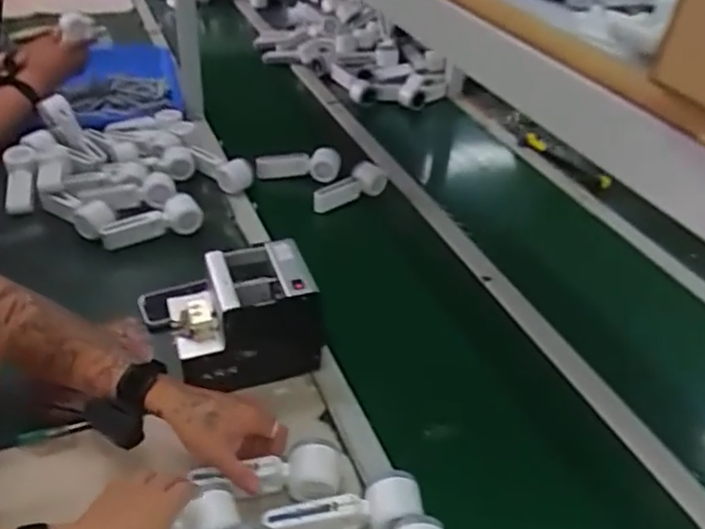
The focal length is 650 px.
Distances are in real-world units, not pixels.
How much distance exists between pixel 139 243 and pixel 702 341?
920 mm

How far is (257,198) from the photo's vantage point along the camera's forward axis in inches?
46.38

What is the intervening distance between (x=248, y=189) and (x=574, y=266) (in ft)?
1.944

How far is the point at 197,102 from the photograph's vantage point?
1.437 metres

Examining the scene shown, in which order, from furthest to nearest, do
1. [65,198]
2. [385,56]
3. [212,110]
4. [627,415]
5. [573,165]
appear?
[212,110], [385,56], [573,165], [65,198], [627,415]

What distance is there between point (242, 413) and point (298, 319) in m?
0.147

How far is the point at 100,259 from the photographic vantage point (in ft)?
3.457

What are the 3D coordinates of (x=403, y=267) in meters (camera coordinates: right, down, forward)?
(0.086, 0.006, 1.097)

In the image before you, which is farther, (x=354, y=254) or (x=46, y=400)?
(x=354, y=254)

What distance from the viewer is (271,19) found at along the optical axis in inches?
69.56

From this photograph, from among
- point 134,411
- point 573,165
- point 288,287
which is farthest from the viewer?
point 573,165

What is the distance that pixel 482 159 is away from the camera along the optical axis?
1.494m

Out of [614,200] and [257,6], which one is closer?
[614,200]

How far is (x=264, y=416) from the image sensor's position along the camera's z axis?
723 millimetres

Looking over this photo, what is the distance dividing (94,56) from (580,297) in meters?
1.096

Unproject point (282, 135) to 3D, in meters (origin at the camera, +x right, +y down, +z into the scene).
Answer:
(-0.169, -0.312, 1.576)

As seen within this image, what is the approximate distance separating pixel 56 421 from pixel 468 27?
0.615 m

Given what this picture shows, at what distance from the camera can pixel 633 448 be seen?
855 millimetres

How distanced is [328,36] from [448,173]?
0.435 m

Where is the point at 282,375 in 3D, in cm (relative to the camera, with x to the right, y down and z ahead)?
(-9.2, 14.7, 85.4)

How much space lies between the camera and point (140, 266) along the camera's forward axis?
1.068 meters

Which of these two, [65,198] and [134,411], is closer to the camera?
[134,411]

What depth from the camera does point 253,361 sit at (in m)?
0.820
